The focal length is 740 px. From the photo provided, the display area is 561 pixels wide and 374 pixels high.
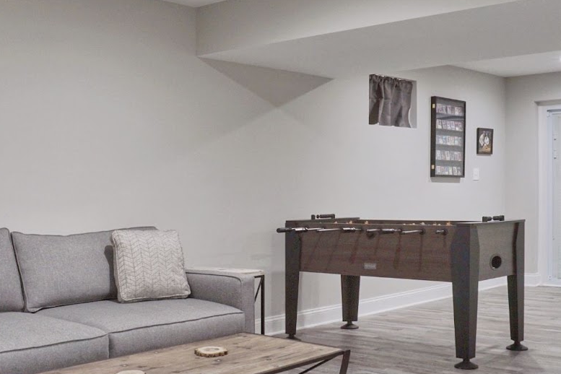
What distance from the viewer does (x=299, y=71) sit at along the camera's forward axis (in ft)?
19.7

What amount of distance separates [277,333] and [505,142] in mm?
4547

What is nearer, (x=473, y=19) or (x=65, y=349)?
(x=65, y=349)

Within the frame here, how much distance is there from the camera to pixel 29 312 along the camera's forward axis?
366 centimetres

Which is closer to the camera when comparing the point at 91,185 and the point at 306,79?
the point at 91,185

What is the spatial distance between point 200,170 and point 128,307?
164 centimetres

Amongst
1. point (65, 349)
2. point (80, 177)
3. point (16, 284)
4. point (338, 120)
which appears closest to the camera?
point (65, 349)

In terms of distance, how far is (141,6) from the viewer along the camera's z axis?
16.1ft

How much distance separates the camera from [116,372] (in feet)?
8.19

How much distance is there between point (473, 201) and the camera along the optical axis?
8.39 metres

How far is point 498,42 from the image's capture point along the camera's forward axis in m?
4.82

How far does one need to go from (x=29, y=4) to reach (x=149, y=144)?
1.18 m

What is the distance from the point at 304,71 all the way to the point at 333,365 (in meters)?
2.44

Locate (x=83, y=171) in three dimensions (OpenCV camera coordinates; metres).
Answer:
(-1.22, -0.10, 4.52)

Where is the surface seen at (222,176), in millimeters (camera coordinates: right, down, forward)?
(-427, -75, 5438)

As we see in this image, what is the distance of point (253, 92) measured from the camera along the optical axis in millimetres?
5718

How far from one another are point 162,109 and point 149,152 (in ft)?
1.05

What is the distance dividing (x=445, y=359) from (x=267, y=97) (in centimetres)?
238

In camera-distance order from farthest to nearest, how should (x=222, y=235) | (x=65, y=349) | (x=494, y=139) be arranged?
(x=494, y=139)
(x=222, y=235)
(x=65, y=349)

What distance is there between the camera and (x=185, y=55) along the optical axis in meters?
5.22

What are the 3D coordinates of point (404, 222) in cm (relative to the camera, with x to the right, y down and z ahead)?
(84, 24, 509)

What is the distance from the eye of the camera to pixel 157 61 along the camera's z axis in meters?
5.01

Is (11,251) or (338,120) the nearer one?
(11,251)
